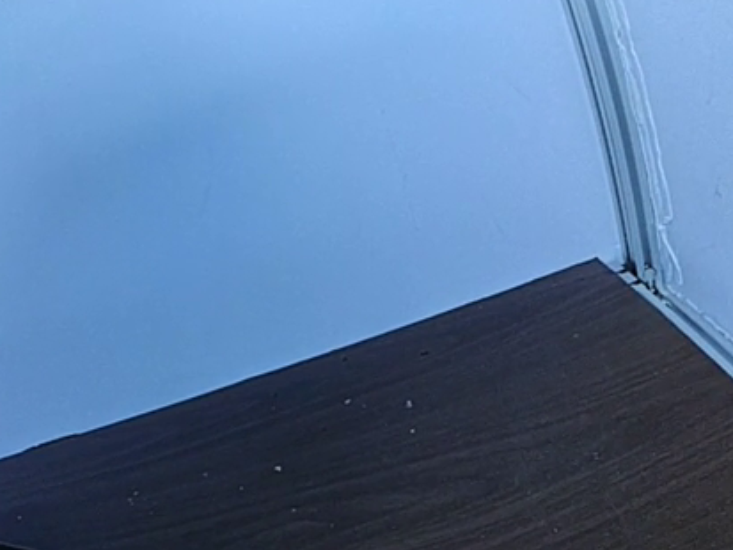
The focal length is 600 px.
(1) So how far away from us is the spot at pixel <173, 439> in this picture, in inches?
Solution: 20.9 in
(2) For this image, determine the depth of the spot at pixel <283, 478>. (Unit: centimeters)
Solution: 42.5 cm
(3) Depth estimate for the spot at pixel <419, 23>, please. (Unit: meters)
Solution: 0.497 m
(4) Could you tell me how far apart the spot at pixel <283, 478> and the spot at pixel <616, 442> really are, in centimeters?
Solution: 23.8 cm
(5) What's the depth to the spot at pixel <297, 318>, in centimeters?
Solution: 57.9 cm
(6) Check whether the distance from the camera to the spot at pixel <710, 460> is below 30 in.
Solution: Yes
